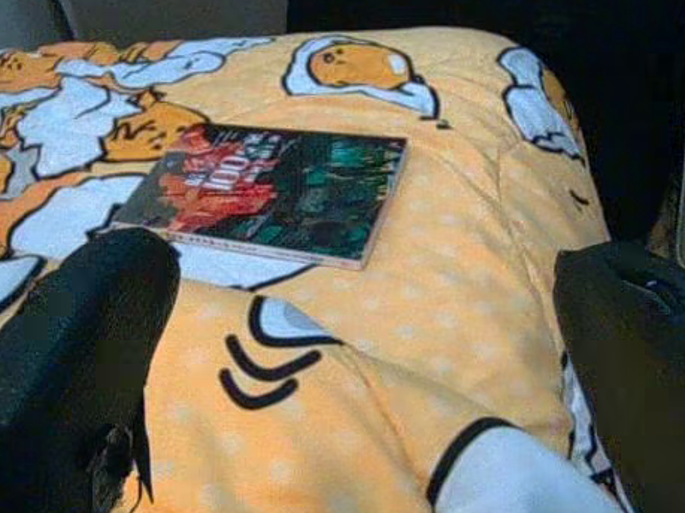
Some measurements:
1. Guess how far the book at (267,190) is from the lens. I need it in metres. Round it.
Roughly 0.46 metres from the viewpoint.
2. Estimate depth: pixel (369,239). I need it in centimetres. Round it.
41 centimetres.
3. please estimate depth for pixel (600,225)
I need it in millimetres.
It's 568 millimetres away.
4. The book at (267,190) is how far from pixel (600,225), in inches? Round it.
Roughly 12 inches.
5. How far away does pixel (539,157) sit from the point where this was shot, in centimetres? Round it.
Estimated at 54 centimetres.
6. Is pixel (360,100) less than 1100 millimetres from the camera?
Yes
